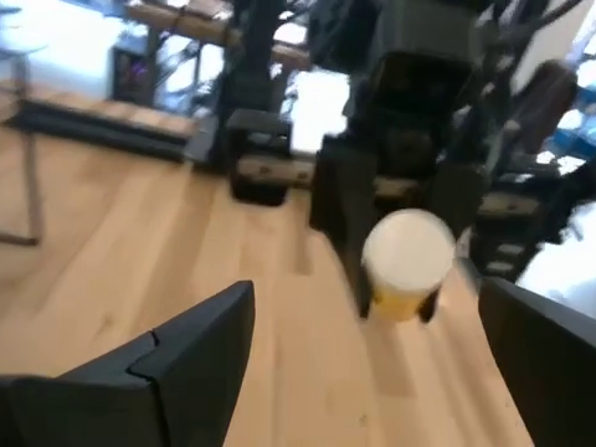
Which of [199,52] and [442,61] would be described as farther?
[199,52]

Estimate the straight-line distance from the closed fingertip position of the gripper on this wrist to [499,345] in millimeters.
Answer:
35

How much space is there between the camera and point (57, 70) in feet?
9.97

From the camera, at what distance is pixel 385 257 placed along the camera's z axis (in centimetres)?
11.9

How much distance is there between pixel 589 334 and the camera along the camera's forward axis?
67 mm

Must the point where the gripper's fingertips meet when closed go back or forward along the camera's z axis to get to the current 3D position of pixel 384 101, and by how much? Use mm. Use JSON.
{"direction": "forward", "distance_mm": 100}

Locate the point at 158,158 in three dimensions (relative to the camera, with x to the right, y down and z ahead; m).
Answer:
(-0.207, -0.097, 0.619)

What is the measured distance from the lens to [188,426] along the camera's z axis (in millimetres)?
70

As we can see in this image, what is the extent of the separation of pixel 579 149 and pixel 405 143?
438.7 centimetres

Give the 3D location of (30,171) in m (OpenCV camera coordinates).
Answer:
(-0.320, -0.062, 0.508)

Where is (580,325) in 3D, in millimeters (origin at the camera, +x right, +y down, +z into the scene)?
(53, 19, 71)

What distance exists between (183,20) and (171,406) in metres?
1.87

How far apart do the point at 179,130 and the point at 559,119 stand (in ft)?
6.89

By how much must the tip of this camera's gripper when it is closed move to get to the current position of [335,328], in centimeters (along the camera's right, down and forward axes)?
(2.0, 8.8, 30.4)

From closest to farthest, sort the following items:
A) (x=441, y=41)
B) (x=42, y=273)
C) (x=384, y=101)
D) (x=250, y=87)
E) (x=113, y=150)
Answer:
(x=441, y=41) → (x=384, y=101) → (x=42, y=273) → (x=250, y=87) → (x=113, y=150)

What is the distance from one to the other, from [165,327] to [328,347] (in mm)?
330

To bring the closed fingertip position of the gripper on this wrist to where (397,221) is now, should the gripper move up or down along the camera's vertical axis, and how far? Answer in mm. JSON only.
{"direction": "up", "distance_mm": 21}

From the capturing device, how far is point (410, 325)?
1.449ft

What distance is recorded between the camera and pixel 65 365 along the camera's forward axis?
0.31 meters

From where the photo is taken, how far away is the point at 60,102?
69.4 centimetres

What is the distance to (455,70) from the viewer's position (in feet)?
0.61

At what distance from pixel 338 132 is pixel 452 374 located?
30.2 cm

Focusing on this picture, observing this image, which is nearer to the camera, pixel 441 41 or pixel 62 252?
pixel 441 41

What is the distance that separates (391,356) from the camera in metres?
0.40

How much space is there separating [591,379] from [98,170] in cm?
58.7

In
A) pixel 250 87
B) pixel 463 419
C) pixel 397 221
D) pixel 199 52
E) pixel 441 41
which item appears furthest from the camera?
pixel 199 52

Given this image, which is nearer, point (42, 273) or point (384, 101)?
point (384, 101)
